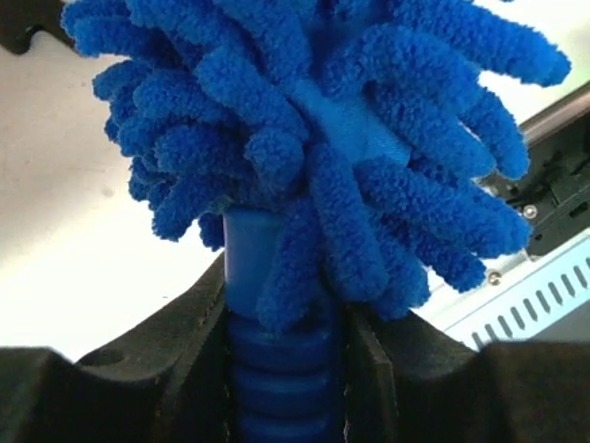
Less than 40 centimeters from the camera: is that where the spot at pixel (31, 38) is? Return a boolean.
True
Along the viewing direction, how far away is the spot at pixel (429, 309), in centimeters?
36.9 centimeters
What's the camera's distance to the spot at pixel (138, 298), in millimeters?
343 millimeters
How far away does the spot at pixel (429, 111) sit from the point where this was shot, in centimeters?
8.7 centimeters
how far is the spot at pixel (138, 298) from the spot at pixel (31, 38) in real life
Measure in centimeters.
17.5 centimeters
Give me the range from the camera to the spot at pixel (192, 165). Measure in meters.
0.093 meters
